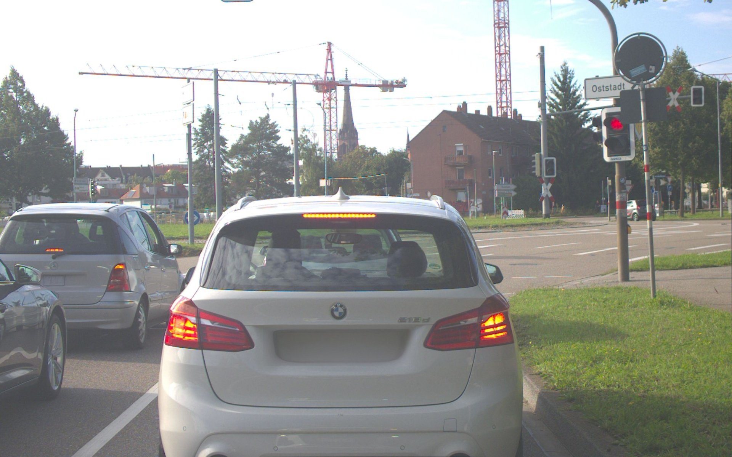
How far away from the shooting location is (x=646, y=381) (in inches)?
378

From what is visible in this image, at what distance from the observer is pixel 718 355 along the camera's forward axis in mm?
11178

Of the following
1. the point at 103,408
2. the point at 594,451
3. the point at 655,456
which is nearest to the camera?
the point at 655,456

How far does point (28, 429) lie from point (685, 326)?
7.46 m

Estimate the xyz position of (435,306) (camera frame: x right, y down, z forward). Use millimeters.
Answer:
(323, 368, 5840)

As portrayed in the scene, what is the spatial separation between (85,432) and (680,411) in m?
3.95

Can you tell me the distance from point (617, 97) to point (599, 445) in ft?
54.7

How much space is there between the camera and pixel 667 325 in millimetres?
13861

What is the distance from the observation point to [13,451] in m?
8.22

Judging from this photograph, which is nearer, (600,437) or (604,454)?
(604,454)

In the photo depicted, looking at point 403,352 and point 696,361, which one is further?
point 696,361

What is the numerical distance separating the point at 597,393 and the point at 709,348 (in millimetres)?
2644

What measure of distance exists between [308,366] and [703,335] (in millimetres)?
7749

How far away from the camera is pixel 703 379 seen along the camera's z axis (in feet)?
31.9

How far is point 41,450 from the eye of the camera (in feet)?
27.0

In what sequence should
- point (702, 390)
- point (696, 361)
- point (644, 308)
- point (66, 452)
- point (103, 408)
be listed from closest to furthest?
point (66, 452) < point (702, 390) < point (103, 408) < point (696, 361) < point (644, 308)

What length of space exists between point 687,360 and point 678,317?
3.95m

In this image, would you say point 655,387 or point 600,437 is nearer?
point 600,437

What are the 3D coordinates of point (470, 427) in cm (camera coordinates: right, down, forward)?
(47, 90, 581)

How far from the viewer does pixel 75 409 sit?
9856mm

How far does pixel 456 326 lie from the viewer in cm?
588

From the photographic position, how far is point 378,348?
5.95m

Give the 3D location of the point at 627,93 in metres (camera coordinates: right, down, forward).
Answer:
(4.77, -2.34, 23.59)
